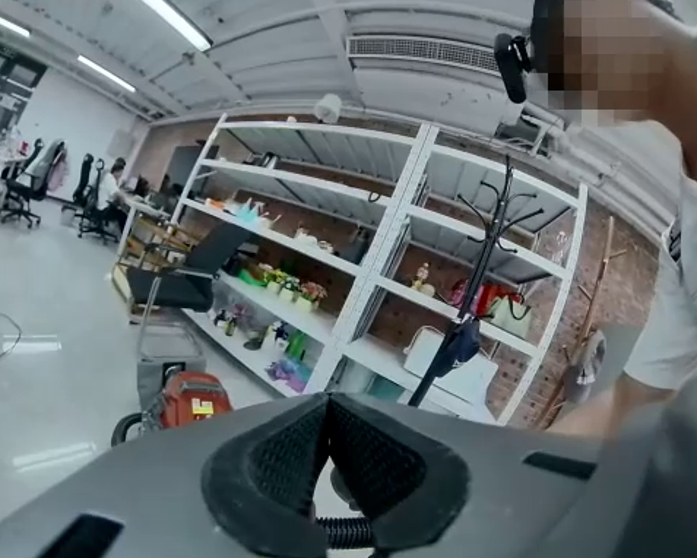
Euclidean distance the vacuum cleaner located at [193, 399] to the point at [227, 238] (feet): 3.8
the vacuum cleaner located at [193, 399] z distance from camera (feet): 1.7
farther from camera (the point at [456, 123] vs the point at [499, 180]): point at [456, 123]
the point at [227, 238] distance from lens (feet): 4.6
